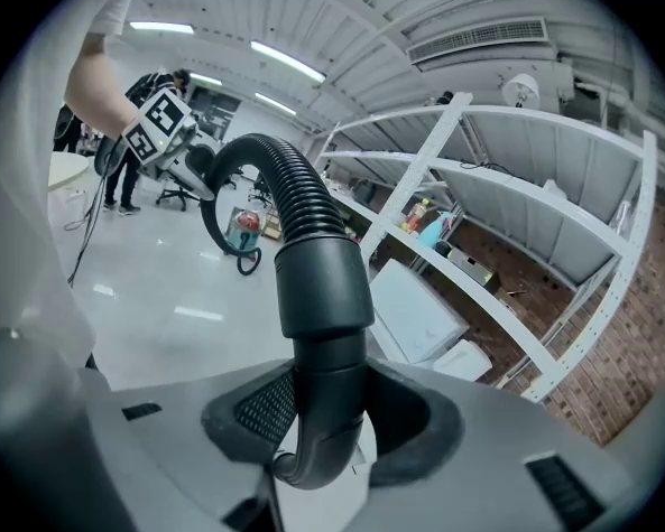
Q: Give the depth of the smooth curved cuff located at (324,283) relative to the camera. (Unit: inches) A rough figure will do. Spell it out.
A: three inches
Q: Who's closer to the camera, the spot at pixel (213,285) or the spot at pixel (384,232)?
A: the spot at pixel (384,232)
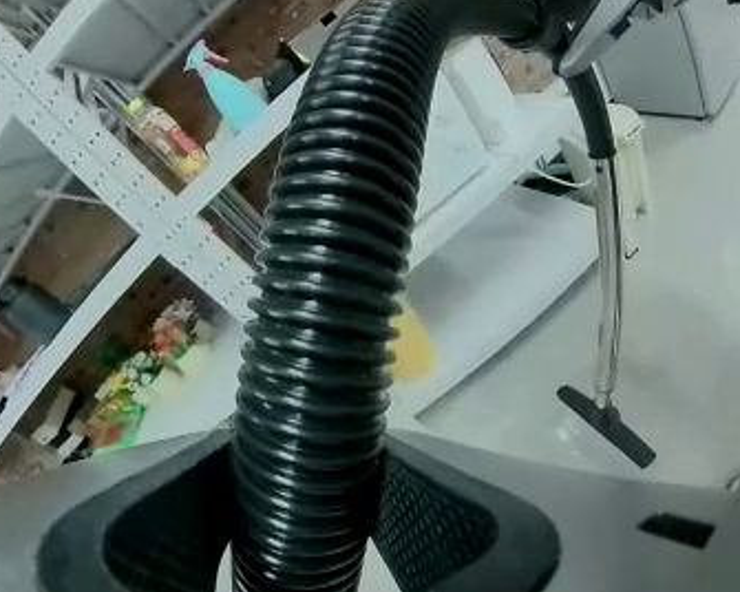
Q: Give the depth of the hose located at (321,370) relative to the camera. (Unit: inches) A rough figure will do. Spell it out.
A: three inches
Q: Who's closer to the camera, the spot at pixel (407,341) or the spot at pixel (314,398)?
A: the spot at pixel (314,398)
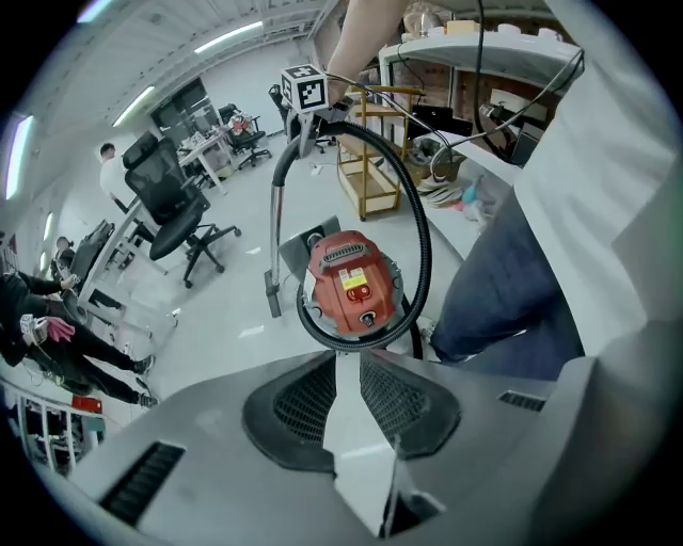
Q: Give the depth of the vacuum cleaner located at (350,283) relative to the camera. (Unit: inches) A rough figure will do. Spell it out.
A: sixteen inches
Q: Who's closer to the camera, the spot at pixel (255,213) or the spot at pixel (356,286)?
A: the spot at pixel (356,286)
